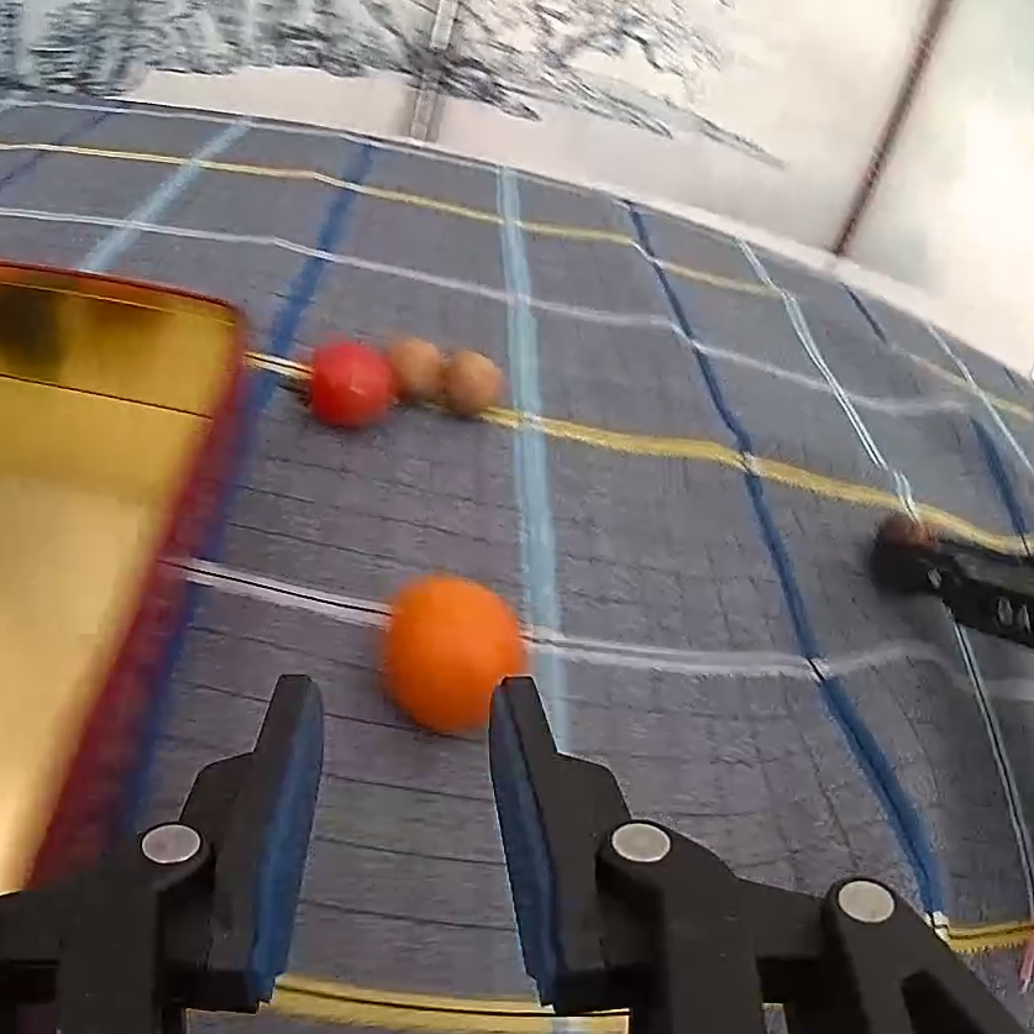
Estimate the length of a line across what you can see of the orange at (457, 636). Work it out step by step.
Real size: about 3.8 cm
Edge pixels: (400, 713), (492, 590)
Apparent size = sqrt((492 - 400)^2 + (713 - 590)^2) = 154 px
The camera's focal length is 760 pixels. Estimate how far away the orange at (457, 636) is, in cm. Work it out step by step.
Depth = focal length * real size / apparent size = 760 * 3.8 / 154 = 18.8 cm
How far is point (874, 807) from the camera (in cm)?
19.5
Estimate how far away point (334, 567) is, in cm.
22.8
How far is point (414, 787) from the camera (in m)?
0.181
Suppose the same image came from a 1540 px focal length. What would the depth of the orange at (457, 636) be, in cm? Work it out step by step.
Depth = focal length * real size / apparent size = 1540 * 3.8 / 154 = 38.0 cm
